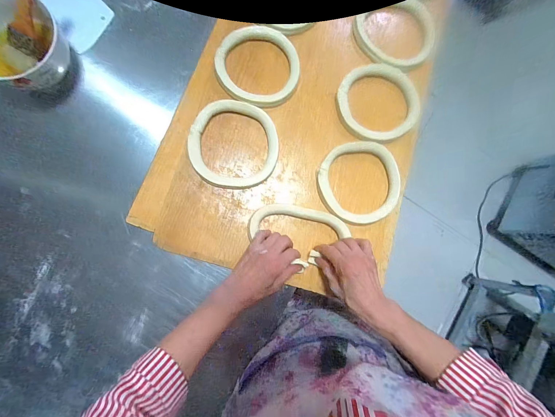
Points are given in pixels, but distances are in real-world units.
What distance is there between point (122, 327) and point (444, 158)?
5.634 ft

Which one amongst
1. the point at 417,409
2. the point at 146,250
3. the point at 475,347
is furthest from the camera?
the point at 475,347

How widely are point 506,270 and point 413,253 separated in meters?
0.436

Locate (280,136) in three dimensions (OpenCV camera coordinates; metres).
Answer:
(0.005, -0.139, 0.486)

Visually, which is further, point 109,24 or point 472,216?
point 472,216

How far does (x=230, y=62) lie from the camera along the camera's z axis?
0.489 m

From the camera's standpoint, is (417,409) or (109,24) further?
(109,24)

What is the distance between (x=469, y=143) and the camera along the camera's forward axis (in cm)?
147.3

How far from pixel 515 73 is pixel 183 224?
5.711 feet

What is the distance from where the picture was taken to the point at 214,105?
17.90 inches

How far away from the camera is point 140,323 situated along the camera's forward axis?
0.429m

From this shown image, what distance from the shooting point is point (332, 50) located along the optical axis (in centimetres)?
52.3

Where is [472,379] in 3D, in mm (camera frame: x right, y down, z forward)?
(223, 195, 287)

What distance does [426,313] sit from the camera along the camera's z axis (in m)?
1.467

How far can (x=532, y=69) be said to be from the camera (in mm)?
1253

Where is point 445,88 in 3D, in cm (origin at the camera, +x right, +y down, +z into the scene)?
(100.9, -72.2, 151.3)

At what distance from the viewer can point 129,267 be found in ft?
1.432

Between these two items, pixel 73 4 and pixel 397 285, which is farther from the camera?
pixel 397 285

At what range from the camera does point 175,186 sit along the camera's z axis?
45.0 cm

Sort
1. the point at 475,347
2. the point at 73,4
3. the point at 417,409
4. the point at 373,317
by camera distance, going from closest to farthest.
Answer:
the point at 417,409, the point at 373,317, the point at 73,4, the point at 475,347

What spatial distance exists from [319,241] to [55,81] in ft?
1.773

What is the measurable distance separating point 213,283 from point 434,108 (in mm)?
1758

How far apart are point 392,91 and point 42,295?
2.407 feet
